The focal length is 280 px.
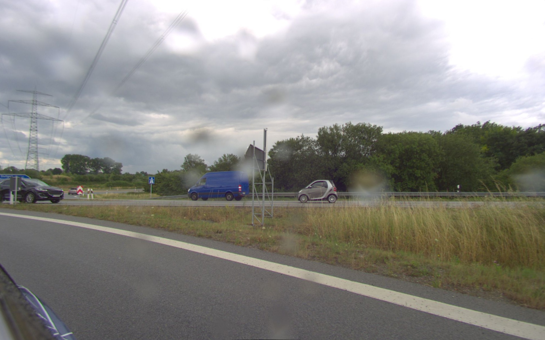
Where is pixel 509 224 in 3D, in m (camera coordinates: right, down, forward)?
(5.65, 1.27, 6.63)

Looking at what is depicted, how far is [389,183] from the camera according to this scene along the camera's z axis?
33.4 meters

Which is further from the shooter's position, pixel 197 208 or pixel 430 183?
pixel 430 183

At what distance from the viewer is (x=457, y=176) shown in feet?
113

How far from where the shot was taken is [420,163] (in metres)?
34.6

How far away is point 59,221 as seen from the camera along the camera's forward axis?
8.66 metres

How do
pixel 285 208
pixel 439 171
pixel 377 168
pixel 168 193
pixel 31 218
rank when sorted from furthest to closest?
1. pixel 168 193
2. pixel 439 171
3. pixel 377 168
4. pixel 285 208
5. pixel 31 218

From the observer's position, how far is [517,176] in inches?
1497

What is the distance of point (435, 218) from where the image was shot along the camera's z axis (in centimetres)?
799

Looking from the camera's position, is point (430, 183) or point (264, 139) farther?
point (430, 183)

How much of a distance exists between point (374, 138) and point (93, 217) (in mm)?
33637

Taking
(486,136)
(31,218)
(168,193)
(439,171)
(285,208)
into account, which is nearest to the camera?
(31,218)

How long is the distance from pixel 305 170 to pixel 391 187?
10545 millimetres

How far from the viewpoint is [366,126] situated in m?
37.3

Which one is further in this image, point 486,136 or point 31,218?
point 486,136

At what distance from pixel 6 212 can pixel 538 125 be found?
97.0 meters

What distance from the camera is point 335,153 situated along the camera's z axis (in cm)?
3820

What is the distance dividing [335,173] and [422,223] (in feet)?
95.0

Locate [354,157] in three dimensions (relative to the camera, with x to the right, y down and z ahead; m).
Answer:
(11.00, -1.48, 36.10)

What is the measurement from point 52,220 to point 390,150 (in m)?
34.3

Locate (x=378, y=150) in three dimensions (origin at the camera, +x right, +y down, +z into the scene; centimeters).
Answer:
(1401, -234, 3603)

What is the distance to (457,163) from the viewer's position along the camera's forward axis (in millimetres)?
34487

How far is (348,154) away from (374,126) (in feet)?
17.0
